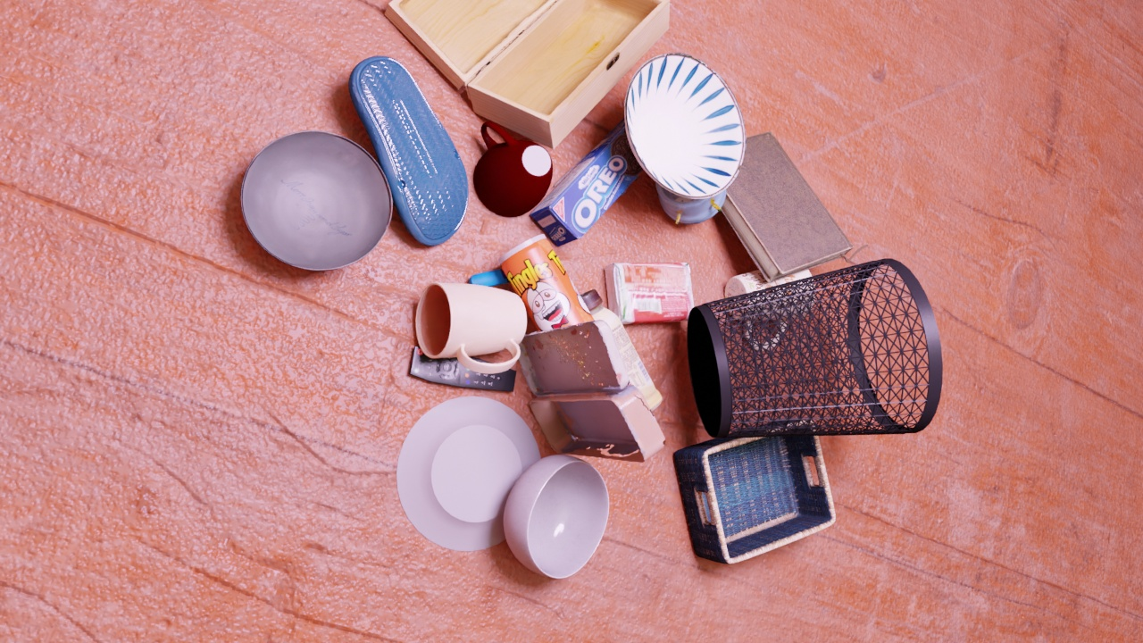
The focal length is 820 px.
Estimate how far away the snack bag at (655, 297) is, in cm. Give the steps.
Edge pixels: (606, 293), (692, 293)
Real size ~ 11.0 cm
Size in the image = 692 - 606 = 86 px
Depth = focal length * real size / size in the image = 820 * 11.0 / 86 = 104.9 cm
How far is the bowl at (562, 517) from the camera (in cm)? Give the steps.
Edge pixels: (556, 455), (556, 579)
Real size ~ 14.0 cm
Size in the image = 579 - 455 = 124 px
Depth = focal length * real size / size in the image = 820 * 14.0 / 124 = 92.6 cm
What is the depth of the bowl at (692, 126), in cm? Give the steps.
Edge pixels: (684, 55), (684, 197)
Real size ~ 17.3 cm
Size in the image = 197 - 55 = 142 px
Depth = focal length * real size / size in the image = 820 * 17.3 / 142 = 99.9 cm
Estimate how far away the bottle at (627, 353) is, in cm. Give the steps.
Edge pixels: (588, 290), (657, 406)
Real size ~ 16.4 cm
Size in the image = sqrt((657 - 588)**2 + (406 - 290)**2) = 135 px
Depth = focal length * real size / size in the image = 820 * 16.4 / 135 = 99.6 cm
